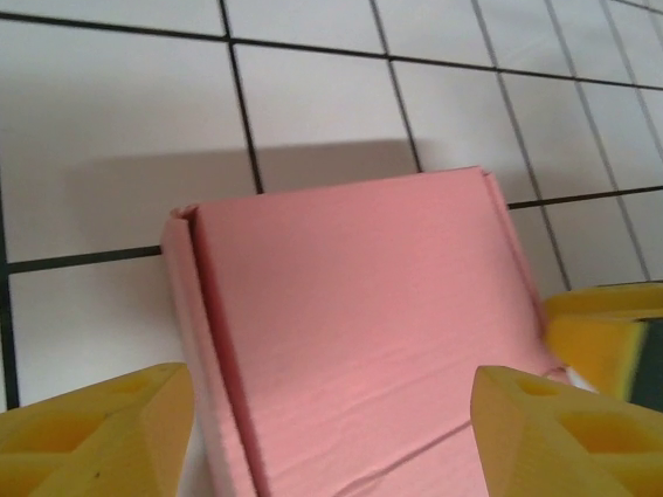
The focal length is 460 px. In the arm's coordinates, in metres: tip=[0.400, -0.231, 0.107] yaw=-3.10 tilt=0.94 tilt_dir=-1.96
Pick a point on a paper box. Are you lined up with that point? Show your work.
Paper box: pixel (363, 322)
Spot straight below the gripper: (236, 388)
Gap right in the picture ≈ 0.046 m
Gap up in the picture ≈ 0.024 m
Picture right, in the arm's axes = (cos(yaw), sin(yaw)) = (cos(-3.10), sin(-3.10)) = (-0.999, -0.042)
Picture up, in the arm's axes = (-sin(yaw), cos(yaw)) = (0.042, -0.999)
Move = gap right * picture right + gap up * picture up = 0.046 * (-0.999, -0.042) + 0.024 * (0.042, -0.999) = (-0.045, -0.026) m
Target = tip + move = (0.400, -0.231) + (-0.045, -0.026) = (0.355, -0.257) m
Length of the move = sqrt((-0.045)^2 + (-0.026)^2) = 0.052 m
Lined up (within 0.02 m)? 0.052 >= 0.02, so no
